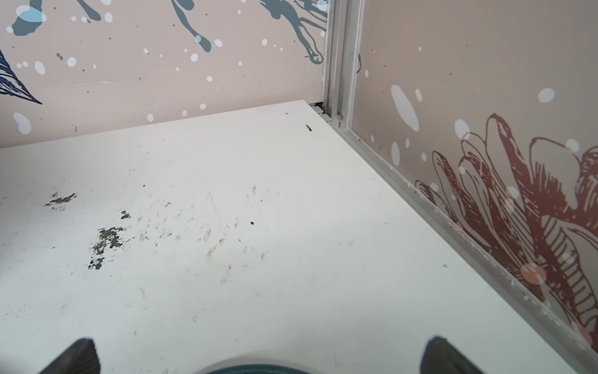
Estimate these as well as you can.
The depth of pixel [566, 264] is 28.6 centimeters.
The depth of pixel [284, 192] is 34.3 centimeters.
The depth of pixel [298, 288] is 25.6 centimeters.
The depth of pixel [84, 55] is 39.1 centimeters.
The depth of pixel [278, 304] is 24.4 centimeters.
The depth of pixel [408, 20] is 37.5 centimeters.
